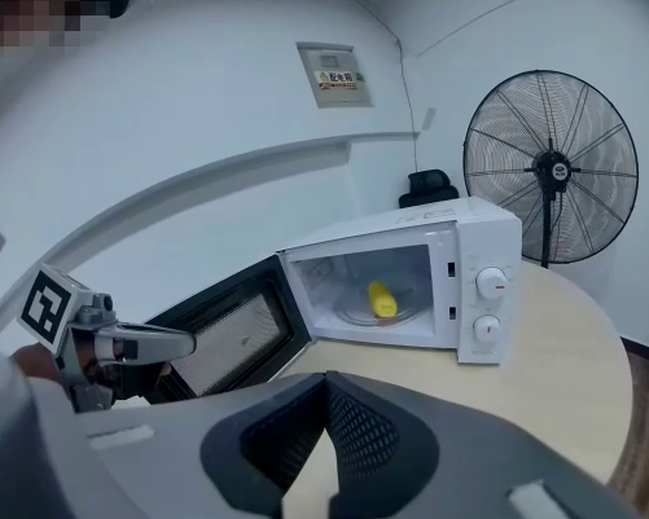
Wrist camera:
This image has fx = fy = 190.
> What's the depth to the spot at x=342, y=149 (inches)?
Roughly 51.4 inches from the viewpoint.
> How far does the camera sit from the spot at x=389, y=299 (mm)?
It's about 385 millimeters away.
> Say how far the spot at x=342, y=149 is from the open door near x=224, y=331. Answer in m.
1.373 meters or so.
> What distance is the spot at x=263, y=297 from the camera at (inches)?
Close to 15.7 inches.
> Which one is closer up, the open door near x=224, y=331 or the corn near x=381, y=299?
The open door is closest.
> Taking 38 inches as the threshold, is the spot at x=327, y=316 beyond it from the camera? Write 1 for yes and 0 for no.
0
